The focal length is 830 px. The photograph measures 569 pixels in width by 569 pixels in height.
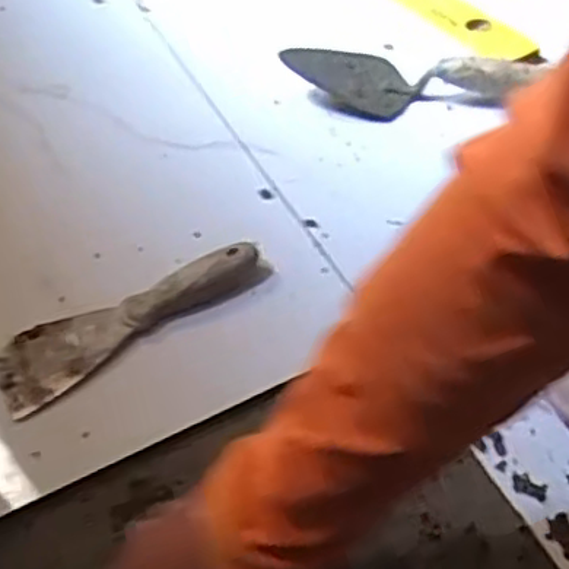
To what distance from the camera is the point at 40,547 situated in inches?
20.90

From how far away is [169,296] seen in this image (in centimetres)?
64.0

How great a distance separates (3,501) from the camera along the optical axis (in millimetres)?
560

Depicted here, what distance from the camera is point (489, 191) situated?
12.44 inches

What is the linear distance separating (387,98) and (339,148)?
0.258 feet

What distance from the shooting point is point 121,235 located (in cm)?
70.1

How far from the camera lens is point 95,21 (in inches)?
39.21

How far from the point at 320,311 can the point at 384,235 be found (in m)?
0.096

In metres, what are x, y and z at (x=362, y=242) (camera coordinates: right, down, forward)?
(0.064, -0.034, 0.678)

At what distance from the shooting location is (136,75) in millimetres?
903

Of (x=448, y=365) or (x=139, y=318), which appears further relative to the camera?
(x=139, y=318)

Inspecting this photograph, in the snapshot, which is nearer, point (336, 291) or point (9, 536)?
point (9, 536)

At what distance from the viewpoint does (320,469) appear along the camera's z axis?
37.9cm

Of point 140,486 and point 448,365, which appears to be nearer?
point 448,365

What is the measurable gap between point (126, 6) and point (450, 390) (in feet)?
2.709

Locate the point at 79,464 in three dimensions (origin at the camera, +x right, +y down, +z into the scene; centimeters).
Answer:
(-13.2, 11.6, 57.8)

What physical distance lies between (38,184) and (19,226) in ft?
0.181

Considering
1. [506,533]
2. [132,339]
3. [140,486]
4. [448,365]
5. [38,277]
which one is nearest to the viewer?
[448,365]

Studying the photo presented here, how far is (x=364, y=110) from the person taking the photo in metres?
0.792

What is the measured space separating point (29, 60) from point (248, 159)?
0.317 m

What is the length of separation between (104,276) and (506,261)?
437mm

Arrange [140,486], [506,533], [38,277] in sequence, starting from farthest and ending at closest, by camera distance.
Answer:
1. [38,277]
2. [140,486]
3. [506,533]

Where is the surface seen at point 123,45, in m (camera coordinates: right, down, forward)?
(-0.184, -0.273, 0.953)
